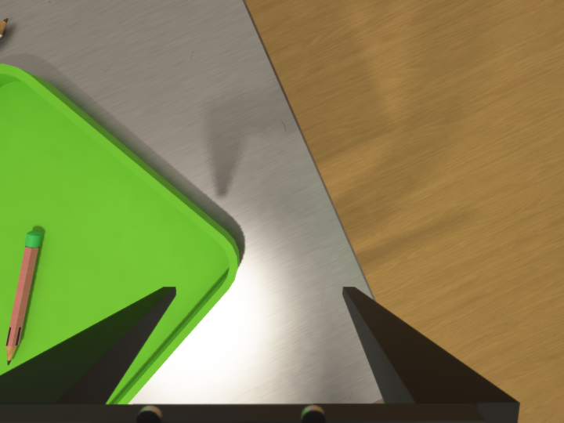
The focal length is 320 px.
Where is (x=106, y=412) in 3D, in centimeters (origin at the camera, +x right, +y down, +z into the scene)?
(-3.8, 4.3, 7.0)

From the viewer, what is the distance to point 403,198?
3.683ft

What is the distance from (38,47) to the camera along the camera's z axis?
21.2 centimetres

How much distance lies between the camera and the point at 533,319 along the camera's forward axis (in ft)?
3.969

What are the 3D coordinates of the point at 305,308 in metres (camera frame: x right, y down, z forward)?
(0.017, 0.073, 0.245)

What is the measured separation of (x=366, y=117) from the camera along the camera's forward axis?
108.2 centimetres

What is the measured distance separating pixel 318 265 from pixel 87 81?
0.668 feet

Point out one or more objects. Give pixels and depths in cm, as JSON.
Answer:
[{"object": "tray", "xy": [95, 232], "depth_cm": 22.5}, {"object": "pencil", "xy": [23, 292], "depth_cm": 21.9}]

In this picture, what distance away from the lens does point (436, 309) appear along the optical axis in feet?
3.868

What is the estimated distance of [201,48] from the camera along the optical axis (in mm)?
218

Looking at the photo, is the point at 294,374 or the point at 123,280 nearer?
the point at 123,280

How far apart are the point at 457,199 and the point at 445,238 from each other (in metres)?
0.144

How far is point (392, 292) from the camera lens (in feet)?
3.807

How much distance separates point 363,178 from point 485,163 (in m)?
0.432

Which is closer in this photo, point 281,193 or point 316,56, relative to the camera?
point 281,193

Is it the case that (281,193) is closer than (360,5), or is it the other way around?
(281,193)

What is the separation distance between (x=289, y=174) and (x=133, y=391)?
0.185 meters

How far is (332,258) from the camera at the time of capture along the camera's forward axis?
241 mm
